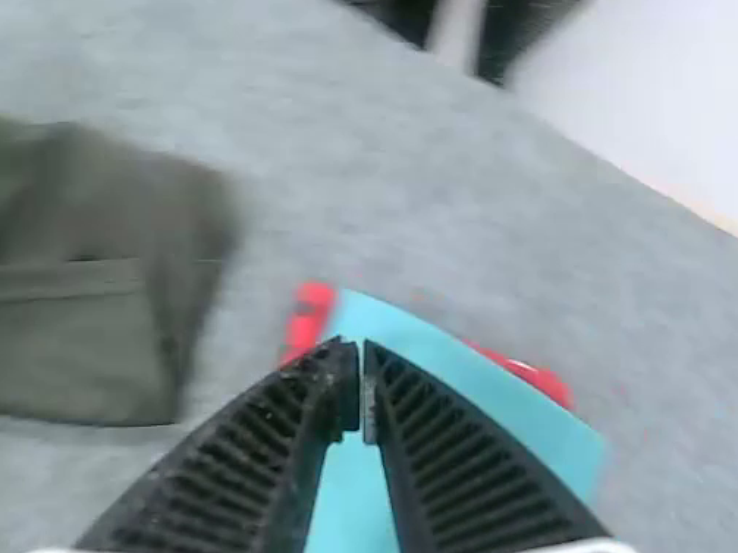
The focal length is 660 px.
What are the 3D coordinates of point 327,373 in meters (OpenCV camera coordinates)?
(-0.008, 0.018, 0.123)

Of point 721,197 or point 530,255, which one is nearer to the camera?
point 530,255

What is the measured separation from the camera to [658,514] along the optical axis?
1.390 feet

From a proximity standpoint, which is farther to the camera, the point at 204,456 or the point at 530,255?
the point at 530,255

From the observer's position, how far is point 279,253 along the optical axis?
1.223 ft

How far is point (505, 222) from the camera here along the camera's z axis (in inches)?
17.31

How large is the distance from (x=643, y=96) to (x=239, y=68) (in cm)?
59.1

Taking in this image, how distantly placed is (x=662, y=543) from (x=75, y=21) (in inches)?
18.22

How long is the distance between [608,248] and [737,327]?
129 mm

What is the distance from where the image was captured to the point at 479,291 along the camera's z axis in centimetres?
41.7

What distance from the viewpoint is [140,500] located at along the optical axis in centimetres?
8.9

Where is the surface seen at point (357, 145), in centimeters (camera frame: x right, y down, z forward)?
(-0.7, -8.1, 41.1)

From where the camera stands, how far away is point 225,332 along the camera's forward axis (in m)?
0.349

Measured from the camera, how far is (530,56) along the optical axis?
3.737 ft

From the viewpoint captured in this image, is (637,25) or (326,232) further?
(637,25)

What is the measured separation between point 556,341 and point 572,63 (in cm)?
69.4

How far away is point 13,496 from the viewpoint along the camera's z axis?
0.296m

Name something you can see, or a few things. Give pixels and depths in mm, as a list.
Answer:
- pale wall (702, 56): 734 mm
